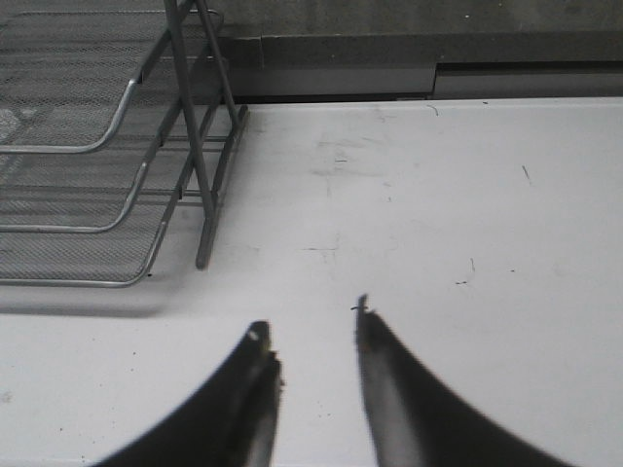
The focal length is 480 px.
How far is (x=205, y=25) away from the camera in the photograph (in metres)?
0.478

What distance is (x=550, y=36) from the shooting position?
1.905 feet

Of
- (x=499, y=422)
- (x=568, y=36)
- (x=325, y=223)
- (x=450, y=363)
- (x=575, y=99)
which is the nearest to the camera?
(x=499, y=422)

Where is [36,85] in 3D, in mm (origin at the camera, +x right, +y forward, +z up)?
(-228, 405, 115)

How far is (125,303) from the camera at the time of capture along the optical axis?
1.421ft

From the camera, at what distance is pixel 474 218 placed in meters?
0.492

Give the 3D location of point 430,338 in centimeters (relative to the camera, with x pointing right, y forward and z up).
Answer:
(10.0, 39.5, -9.5)

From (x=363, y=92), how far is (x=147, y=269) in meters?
0.394

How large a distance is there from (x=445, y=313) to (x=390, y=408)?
0.350 metres

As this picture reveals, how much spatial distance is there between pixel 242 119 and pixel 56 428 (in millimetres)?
407

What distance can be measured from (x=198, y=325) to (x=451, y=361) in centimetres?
21.1

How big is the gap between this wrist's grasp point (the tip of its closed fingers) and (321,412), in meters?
0.263

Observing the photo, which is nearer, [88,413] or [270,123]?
[88,413]

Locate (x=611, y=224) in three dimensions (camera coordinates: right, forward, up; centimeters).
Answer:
(30.0, 47.9, -0.2)

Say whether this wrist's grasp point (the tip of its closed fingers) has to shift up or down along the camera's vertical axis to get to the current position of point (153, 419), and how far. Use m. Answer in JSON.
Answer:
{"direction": "down", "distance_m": 0.114}

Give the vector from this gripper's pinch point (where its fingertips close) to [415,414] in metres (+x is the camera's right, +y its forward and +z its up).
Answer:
(0.013, -0.045, 0.003)

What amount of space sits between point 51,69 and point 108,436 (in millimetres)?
309

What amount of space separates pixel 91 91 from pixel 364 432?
337 millimetres

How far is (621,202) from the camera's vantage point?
0.501 meters

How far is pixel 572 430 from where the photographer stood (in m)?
0.339

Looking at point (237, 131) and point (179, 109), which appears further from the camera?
point (237, 131)

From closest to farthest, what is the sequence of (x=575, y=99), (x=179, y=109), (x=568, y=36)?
(x=179, y=109), (x=568, y=36), (x=575, y=99)

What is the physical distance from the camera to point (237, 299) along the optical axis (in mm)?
432

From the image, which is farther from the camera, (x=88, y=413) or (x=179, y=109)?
(x=179, y=109)

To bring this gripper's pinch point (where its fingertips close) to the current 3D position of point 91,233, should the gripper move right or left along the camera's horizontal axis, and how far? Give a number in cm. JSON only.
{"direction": "left", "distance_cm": 16.7}

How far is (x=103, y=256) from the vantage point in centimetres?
47.1

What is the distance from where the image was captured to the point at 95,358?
39.4cm
